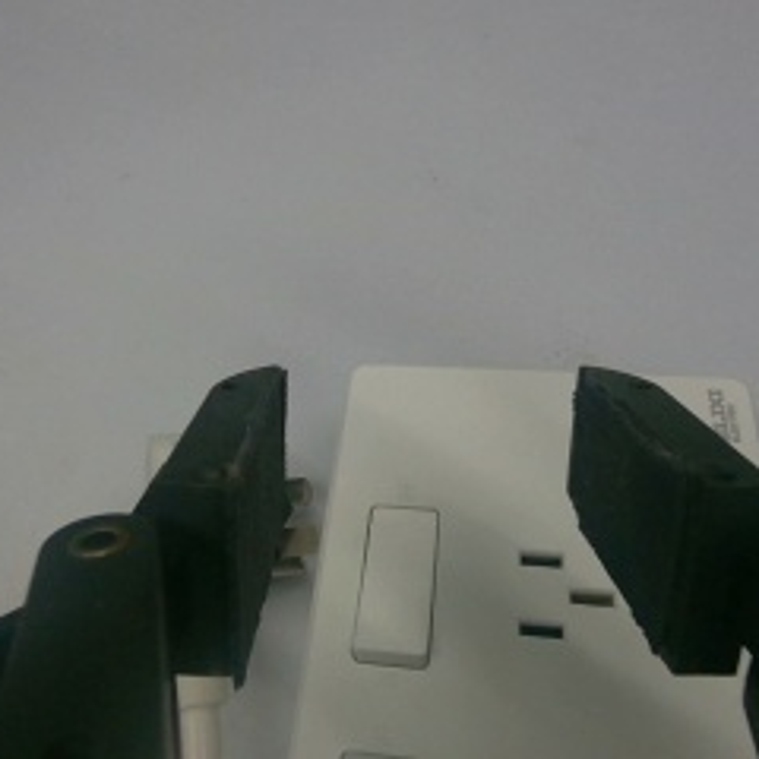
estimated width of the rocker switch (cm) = 1.4
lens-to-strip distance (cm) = 12.8
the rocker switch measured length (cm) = 3.0
